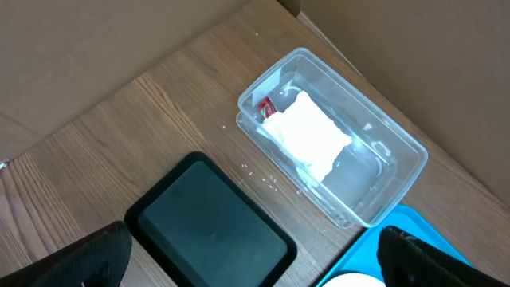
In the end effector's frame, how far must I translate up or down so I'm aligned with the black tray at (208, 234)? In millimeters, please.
down by 291mm
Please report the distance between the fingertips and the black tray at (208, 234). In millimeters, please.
~419mm
